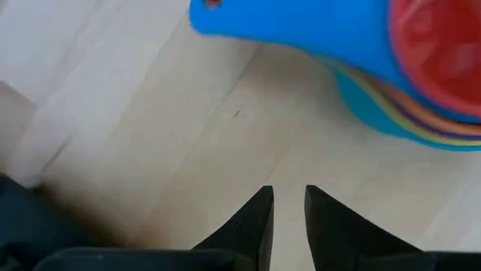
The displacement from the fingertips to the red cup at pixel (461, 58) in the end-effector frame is 5.9 cm to the right, 5.4 cm up and 0.0 cm back.
